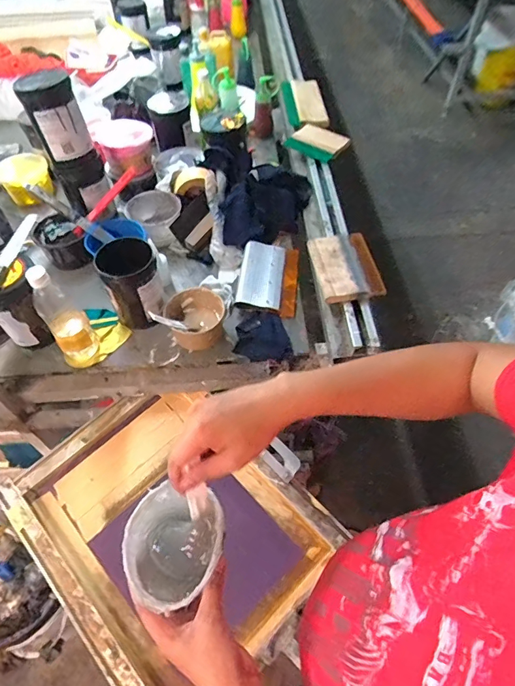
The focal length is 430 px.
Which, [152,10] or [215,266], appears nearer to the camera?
[215,266]

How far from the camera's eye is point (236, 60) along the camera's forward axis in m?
1.34

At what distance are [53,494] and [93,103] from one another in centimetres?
113.5

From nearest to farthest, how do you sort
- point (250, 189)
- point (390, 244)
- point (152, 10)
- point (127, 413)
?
point (127, 413) < point (250, 189) < point (152, 10) < point (390, 244)

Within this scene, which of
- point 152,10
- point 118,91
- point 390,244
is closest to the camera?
point 118,91

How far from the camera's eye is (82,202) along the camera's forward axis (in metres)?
0.98

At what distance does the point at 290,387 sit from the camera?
1.451 ft

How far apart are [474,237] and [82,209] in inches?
68.16

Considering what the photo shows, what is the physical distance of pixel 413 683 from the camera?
28.1 centimetres

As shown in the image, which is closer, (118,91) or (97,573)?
(97,573)

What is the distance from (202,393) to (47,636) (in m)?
0.81

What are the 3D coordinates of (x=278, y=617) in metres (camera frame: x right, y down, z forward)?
(0.034, 0.440, 0.690)

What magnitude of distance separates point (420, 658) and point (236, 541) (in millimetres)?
506

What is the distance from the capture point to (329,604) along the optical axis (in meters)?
0.42

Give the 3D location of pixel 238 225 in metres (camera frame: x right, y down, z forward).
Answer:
(-0.043, -0.264, 0.965)

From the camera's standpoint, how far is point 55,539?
76.6 centimetres

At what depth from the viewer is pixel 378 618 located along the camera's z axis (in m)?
0.34

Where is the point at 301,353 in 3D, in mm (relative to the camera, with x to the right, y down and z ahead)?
(85, 20, 832)

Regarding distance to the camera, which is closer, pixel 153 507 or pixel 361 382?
pixel 361 382

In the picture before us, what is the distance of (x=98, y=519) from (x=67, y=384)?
10.40 inches

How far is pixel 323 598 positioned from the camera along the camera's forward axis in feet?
1.44

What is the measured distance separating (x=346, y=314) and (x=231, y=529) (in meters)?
0.45

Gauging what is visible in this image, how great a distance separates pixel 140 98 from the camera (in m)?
1.13
